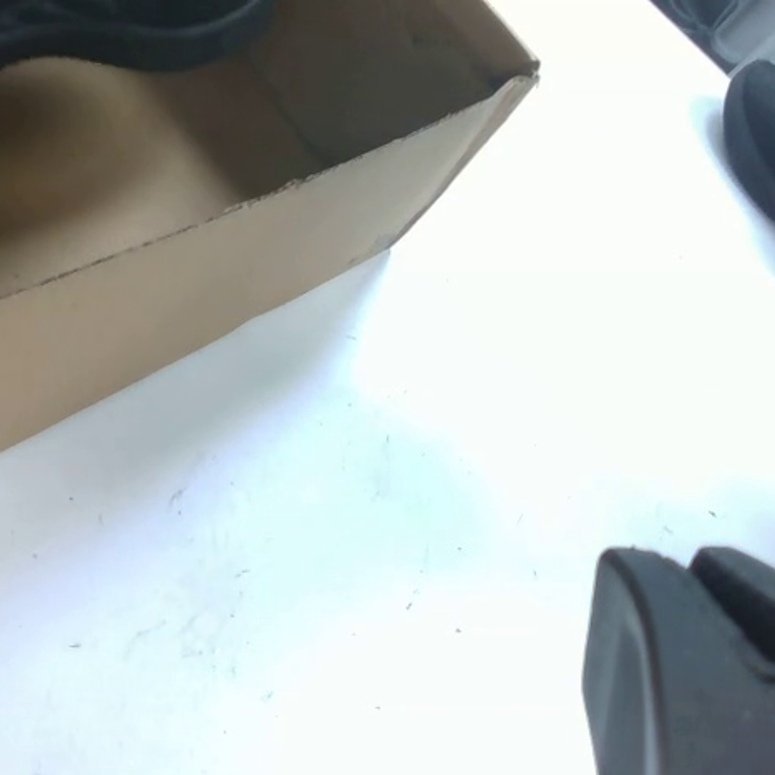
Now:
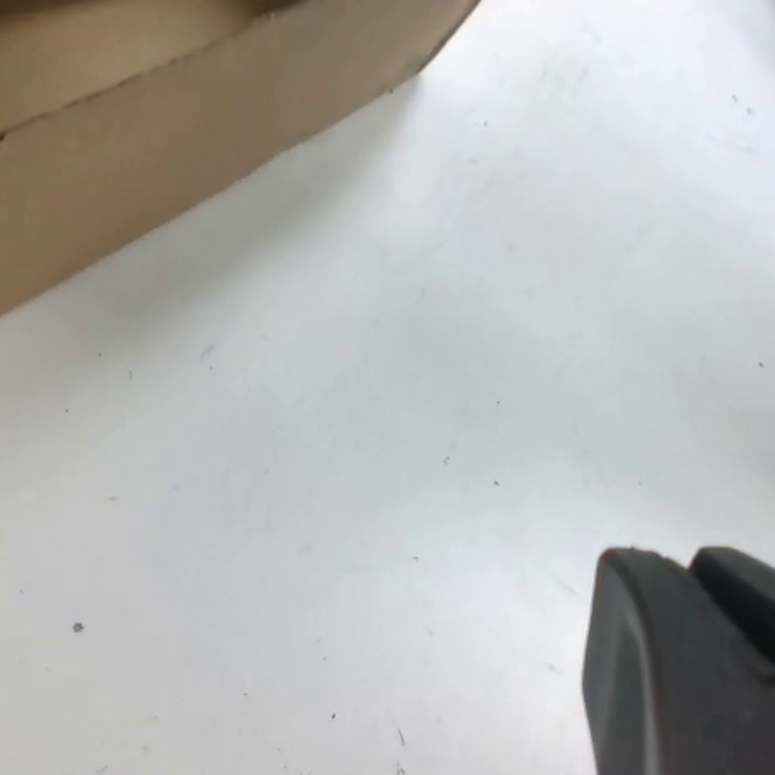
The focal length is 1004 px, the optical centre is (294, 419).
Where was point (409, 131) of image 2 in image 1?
[379, 298]
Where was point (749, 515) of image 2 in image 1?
hidden
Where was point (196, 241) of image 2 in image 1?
[168, 397]
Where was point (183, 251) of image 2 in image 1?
[154, 407]
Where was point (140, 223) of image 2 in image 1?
[112, 380]
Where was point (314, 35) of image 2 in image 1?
[284, 216]
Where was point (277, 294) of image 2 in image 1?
[245, 451]
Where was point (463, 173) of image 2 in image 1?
[431, 338]
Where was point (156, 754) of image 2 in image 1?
out of view
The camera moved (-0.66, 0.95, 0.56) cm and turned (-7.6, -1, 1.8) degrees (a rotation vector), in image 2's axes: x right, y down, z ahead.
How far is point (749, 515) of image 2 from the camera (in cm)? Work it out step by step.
In image 1: hidden, so can't triangulate
Depth ≈ 46.2 cm
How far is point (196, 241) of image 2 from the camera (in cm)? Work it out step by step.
In image 1: (168, 397)
Lens distortion: small
Without the rotation = (168, 397) rotated by (7.6, 1, -1.8) degrees = (182, 267)
Disparity in y = 267 - 241 = 26 px
Pixels from centre = 267 - 419 = -152 px
Depth = (focal length · move down - pixels from centre · move ahead) / disparity = (1004 · 0.95 - (-152) · 0.56) / 26 = (953.8 - (-85.12)) / 26 = 1038.92 / 26 = 40.0 cm
